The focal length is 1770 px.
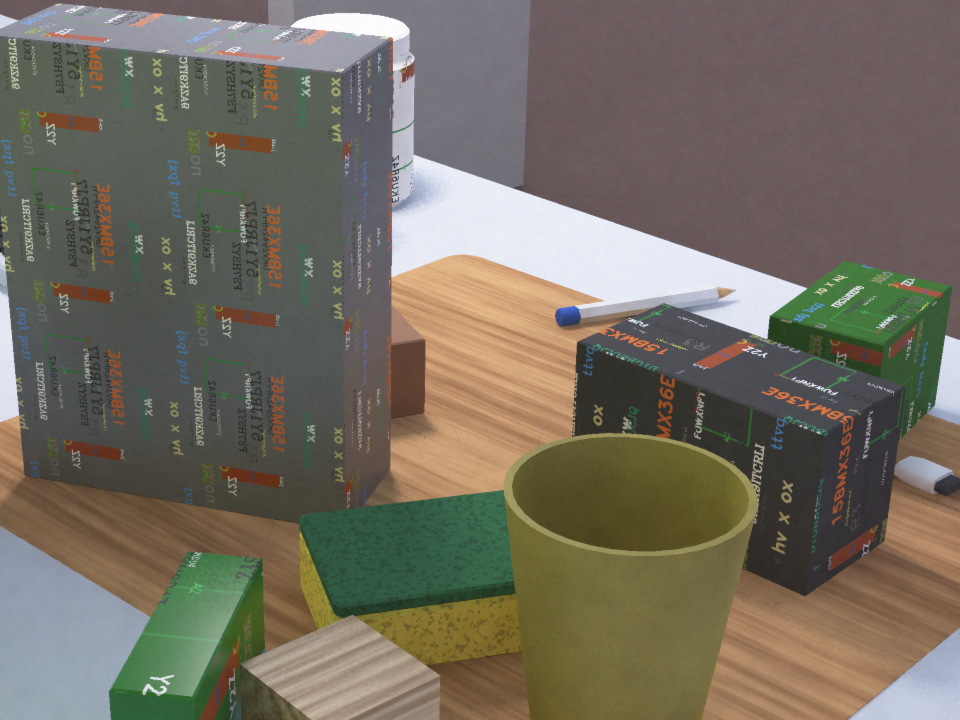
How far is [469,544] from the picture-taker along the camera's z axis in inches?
27.64

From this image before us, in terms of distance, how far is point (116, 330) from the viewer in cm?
76.7

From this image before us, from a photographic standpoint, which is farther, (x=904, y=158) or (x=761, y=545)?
(x=904, y=158)

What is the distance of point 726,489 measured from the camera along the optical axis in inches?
24.81

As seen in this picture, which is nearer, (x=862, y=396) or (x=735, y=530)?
(x=735, y=530)

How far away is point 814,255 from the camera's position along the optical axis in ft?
10.07

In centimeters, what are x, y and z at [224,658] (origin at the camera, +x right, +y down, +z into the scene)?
(-8.4, 9.8, 58.2)

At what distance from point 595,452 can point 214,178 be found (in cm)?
20.0

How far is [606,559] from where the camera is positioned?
1.884 feet

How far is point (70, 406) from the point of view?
790 millimetres

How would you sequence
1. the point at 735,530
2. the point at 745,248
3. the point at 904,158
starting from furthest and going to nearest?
the point at 904,158
the point at 745,248
the point at 735,530

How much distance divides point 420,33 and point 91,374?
2330mm

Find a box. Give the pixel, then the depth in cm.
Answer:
(195, 643), 57.4 cm

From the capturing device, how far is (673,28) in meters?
4.53

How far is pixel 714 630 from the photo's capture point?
1.990 ft

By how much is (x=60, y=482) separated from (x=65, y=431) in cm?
2.8

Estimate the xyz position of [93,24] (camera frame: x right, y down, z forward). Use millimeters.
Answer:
(-164, -142, 748)

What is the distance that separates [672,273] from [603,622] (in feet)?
1.66
